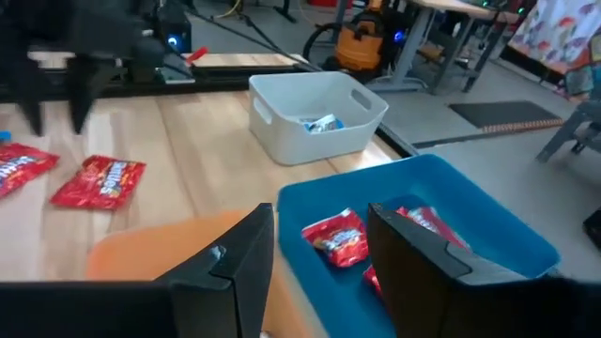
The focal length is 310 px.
[request] Give the depth of point (554, 154) relative to the camera. No need to be exact.
[reply] 2600 mm
[request] At what distance from the camera does point (513, 250) appear? No need to be exact.
[reply] 352 mm
[request] Which is closest to the camera between point (556, 73) and point (245, 254)?
[reply] Point (245, 254)
